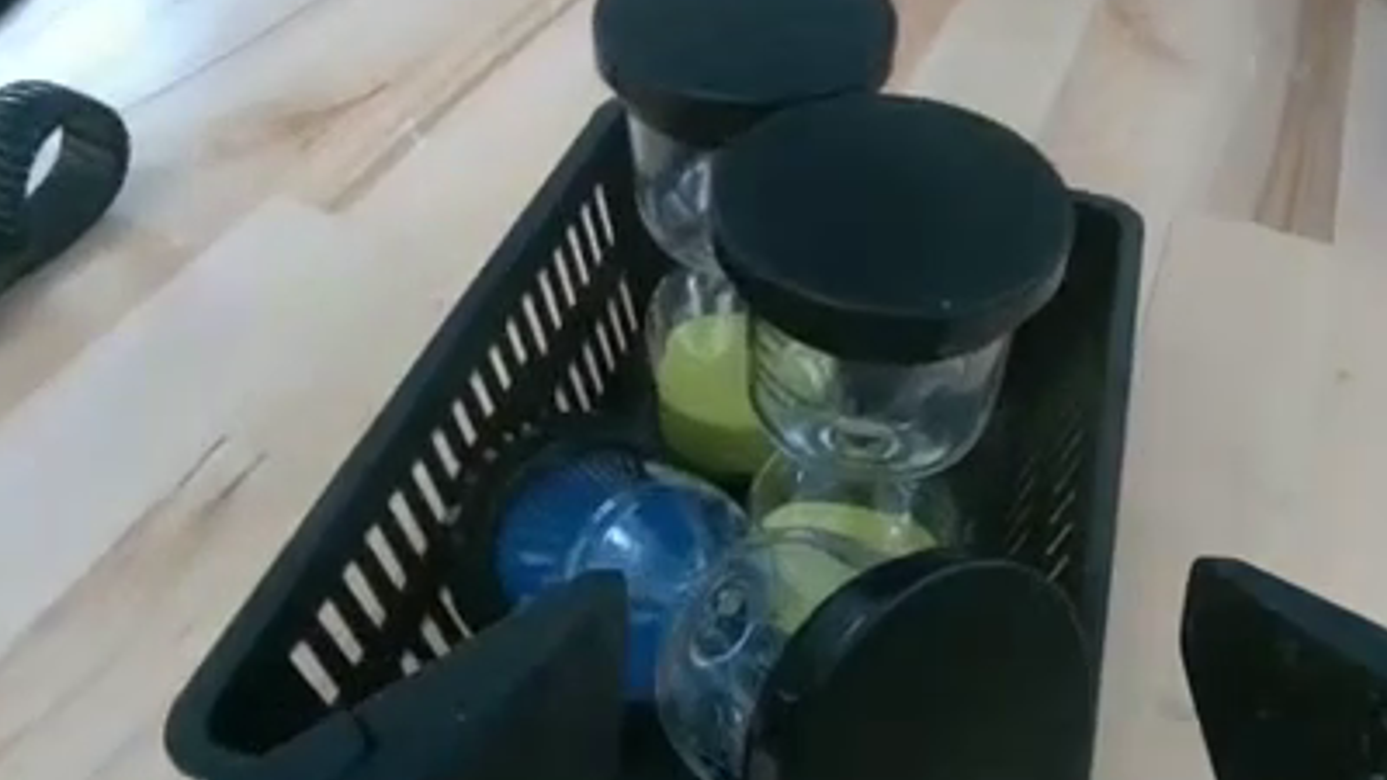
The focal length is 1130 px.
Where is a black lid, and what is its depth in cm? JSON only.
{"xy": [892, 209], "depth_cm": 13.9}
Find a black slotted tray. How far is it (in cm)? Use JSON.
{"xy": [376, 591], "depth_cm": 17.0}
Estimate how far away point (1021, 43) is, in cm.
36.8
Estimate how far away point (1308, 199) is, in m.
0.323
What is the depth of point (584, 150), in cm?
22.7
